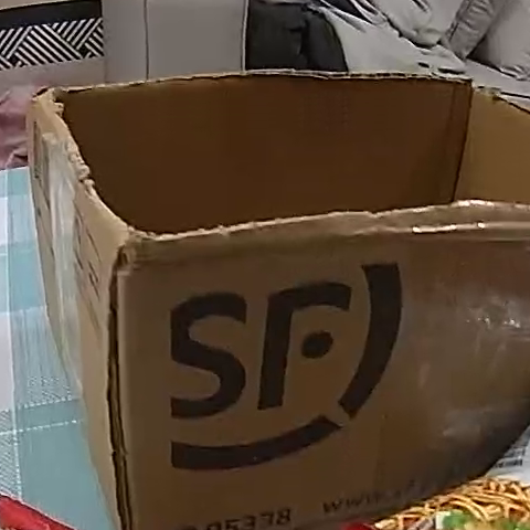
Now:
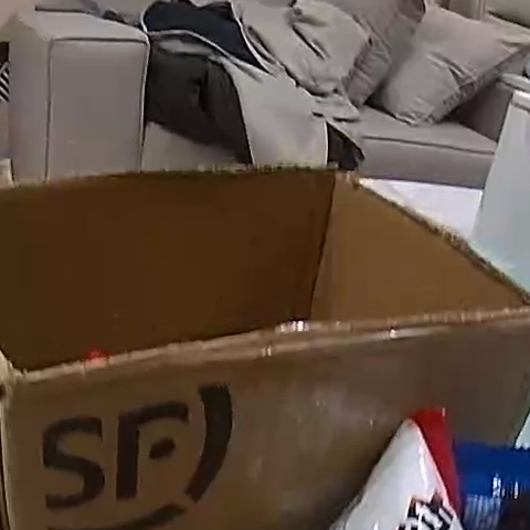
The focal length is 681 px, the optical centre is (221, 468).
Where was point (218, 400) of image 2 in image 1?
[385, 282]
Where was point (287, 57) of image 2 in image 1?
[389, 8]
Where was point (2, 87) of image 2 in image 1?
[96, 42]
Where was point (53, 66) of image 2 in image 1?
[149, 16]
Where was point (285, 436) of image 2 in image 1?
[457, 343]
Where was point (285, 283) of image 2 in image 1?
[421, 204]
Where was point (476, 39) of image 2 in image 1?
out of view
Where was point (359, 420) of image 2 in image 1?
out of view
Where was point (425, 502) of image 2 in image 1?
out of view
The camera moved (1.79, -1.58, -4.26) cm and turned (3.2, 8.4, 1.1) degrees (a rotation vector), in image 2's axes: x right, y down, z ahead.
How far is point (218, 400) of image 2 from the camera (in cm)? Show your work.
Same point in image 1: (385, 282)
Lens distortion: too large to triangulate
Depth by eye ≈ 22.2 cm
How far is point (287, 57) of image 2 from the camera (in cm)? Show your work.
Same point in image 1: (389, 8)
Lens distortion: too large to triangulate
Depth by eye ≈ 190.0 cm
